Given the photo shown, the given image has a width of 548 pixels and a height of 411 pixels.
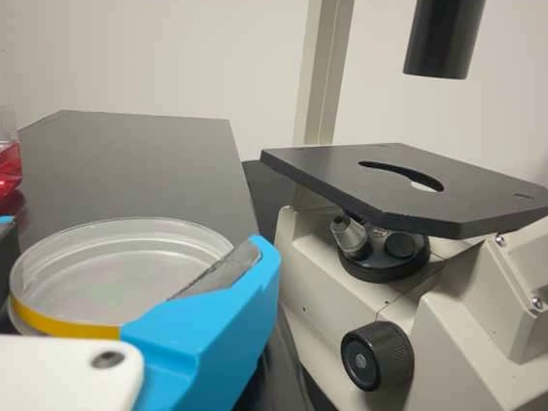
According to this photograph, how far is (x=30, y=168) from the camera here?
35.0cm

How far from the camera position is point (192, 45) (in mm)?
870

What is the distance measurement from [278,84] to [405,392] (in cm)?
72.6

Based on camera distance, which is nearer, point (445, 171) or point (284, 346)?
point (284, 346)

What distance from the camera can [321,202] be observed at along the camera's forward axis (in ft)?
1.364

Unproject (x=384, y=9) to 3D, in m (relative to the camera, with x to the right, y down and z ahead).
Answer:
(0.209, -0.373, 0.814)

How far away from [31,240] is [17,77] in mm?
812

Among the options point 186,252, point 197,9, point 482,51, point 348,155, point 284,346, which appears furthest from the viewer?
point 197,9

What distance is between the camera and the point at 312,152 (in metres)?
0.391

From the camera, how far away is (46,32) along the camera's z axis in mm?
850

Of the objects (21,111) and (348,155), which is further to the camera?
(21,111)

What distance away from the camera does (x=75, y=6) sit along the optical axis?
2.739 ft

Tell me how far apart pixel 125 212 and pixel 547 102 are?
48.8 centimetres

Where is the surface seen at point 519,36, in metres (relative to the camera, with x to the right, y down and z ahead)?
(0.298, -0.206, 0.527)

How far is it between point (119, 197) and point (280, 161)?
131mm

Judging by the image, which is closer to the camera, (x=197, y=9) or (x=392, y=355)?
(x=392, y=355)

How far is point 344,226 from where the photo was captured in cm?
32.7

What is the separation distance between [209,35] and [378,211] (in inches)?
28.49

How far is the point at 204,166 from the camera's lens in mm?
402

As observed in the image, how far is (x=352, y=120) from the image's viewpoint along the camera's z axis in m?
0.895

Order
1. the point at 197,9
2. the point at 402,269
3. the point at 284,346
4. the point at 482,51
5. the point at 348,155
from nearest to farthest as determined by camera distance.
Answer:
the point at 284,346 → the point at 402,269 → the point at 348,155 → the point at 482,51 → the point at 197,9

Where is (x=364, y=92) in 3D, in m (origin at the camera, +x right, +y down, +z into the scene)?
(0.185, -0.230, 0.869)

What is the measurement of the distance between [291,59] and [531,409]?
0.778 m
